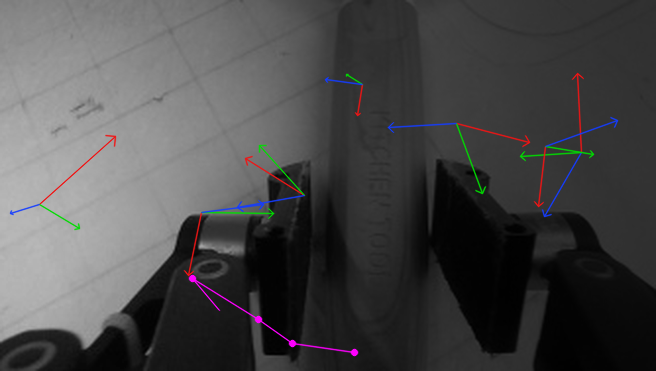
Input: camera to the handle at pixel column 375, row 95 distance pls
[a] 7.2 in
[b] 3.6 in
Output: [b] 3.6 in
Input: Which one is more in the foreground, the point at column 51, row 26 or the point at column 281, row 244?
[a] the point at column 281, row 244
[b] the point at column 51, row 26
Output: [a] the point at column 281, row 244
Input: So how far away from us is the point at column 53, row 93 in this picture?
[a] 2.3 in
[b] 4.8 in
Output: [b] 4.8 in
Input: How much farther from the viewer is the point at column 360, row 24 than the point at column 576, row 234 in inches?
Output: 1.0 in
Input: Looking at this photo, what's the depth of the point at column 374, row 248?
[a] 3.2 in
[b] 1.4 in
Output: [a] 3.2 in
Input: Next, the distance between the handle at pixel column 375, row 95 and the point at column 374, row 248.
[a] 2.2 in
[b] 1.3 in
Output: [b] 1.3 in
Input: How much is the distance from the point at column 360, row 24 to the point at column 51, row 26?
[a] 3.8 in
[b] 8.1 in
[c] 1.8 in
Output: [a] 3.8 in
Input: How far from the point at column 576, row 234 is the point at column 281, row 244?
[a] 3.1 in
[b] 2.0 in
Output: [b] 2.0 in
